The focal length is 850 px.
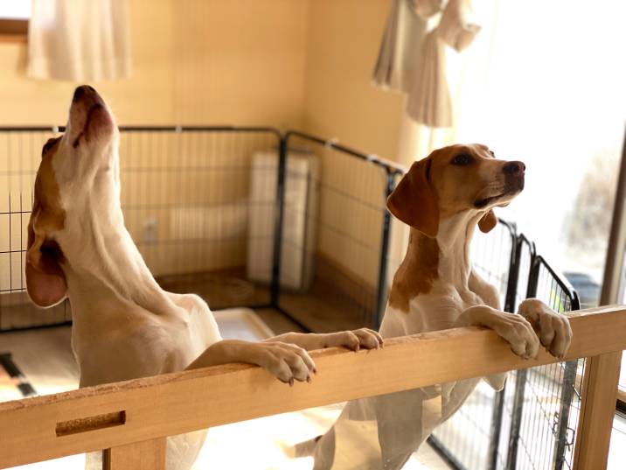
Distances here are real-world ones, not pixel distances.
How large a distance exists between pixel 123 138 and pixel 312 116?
1072mm

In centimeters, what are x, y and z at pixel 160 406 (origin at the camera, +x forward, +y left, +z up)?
(109, 20, -22)

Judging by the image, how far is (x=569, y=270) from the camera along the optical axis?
3.50 metres

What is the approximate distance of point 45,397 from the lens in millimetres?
1018

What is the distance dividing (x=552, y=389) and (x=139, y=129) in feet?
8.25

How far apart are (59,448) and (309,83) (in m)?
3.82

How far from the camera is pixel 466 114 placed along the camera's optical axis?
334 cm

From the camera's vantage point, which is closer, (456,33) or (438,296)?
(438,296)

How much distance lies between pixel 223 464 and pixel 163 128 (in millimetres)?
2689

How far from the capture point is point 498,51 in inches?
126

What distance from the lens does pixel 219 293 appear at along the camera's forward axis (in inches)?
170

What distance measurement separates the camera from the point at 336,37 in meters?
4.40

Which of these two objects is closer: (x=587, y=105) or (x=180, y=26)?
(x=587, y=105)

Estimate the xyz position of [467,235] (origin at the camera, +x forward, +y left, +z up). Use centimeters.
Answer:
(173, -32, 0)

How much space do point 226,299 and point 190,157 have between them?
2.60 feet

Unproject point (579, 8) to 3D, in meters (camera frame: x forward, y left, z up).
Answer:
(3.11, -0.98, 0.83)

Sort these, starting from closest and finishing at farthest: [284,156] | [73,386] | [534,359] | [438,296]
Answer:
[534,359] → [438,296] → [73,386] → [284,156]

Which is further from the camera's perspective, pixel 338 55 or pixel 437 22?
pixel 338 55

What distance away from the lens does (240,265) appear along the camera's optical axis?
4711 millimetres

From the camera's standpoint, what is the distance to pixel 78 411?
1033 millimetres

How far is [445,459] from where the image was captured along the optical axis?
154cm

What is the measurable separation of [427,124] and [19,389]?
72.2 inches

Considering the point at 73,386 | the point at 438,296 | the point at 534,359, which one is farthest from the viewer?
the point at 73,386
